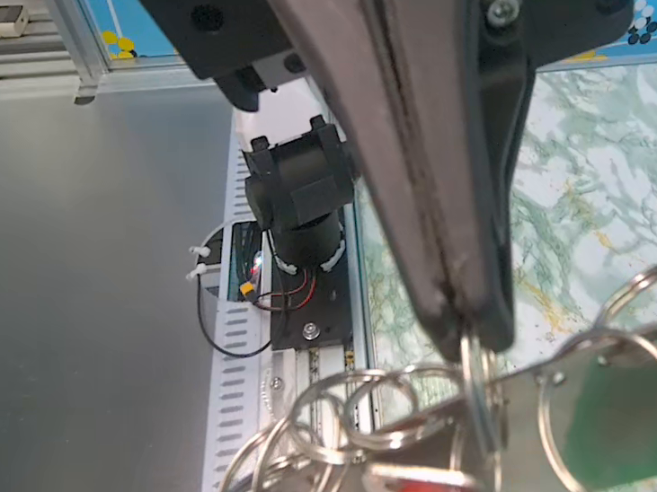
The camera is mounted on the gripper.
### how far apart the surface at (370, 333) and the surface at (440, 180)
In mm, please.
482 mm

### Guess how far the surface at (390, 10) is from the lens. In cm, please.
8.4 cm

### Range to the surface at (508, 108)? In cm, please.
11.4 cm

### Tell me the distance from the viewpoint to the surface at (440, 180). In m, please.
0.077 m

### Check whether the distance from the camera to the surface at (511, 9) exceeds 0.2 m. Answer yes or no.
no

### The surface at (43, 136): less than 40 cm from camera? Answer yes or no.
no

